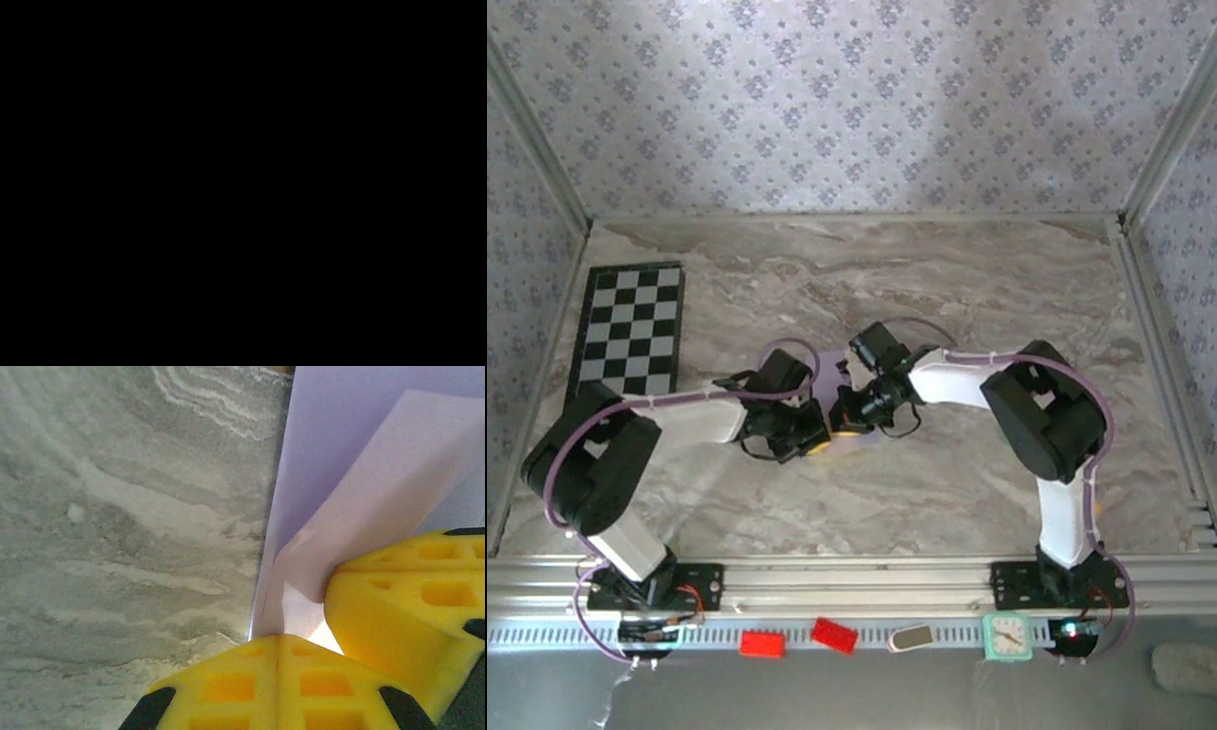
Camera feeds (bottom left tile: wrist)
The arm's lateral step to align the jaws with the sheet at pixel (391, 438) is 3 cm to the right.
